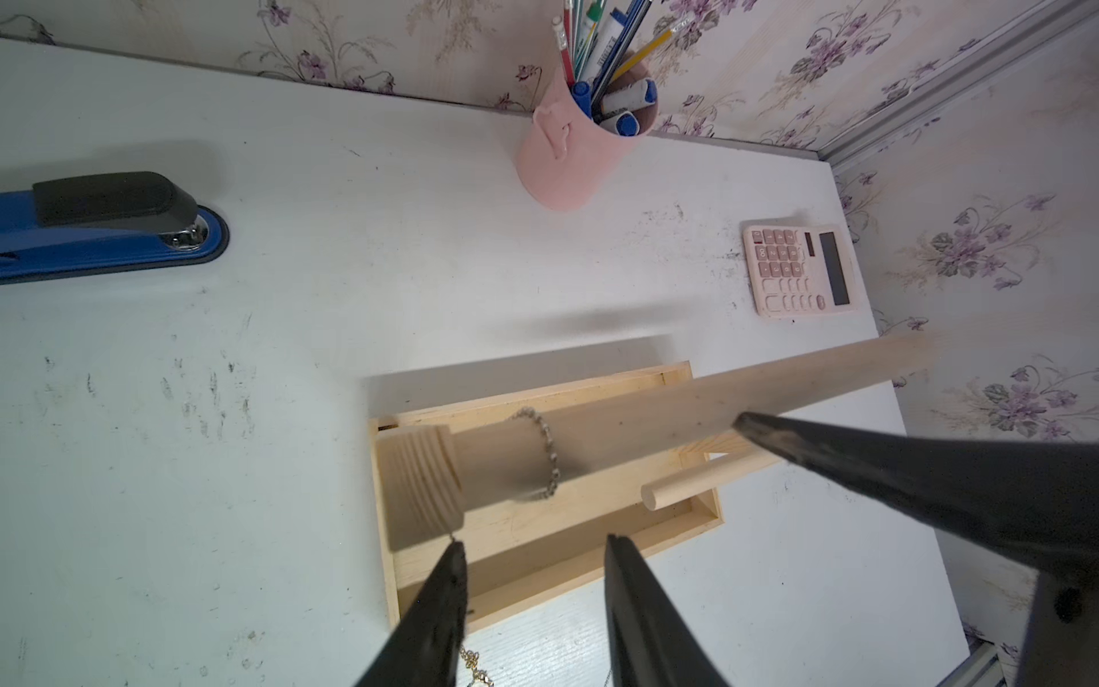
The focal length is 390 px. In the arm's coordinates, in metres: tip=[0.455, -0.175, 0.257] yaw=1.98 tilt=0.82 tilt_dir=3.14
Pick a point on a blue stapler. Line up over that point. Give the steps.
Blue stapler: pixel (101, 222)
Where the gripper would land: (424, 482)
Gap right in the image ≈ -0.200 m
Gap up in the image ≈ 0.145 m
Image right, in the arm's axes = (cos(yaw), sin(yaw)) = (cos(1.98), sin(1.98)) = (-0.398, 0.917)
Image up, in the arm's axes = (-sin(yaw), cos(yaw)) = (-0.917, -0.398)
Move = gap right · image right + gap up · image up = -0.200 · (-0.398, 0.917) + 0.145 · (-0.917, -0.398) = (-0.053, -0.241) m
New position = tip + move = (0.455, -0.175) + (-0.053, -0.241) = (0.402, -0.416) m
Length of the move = √((-0.053)² + (-0.241)²) = 0.247 m
Lined up before the move (within 0.02 m)? 0.247 ≥ 0.02, so no
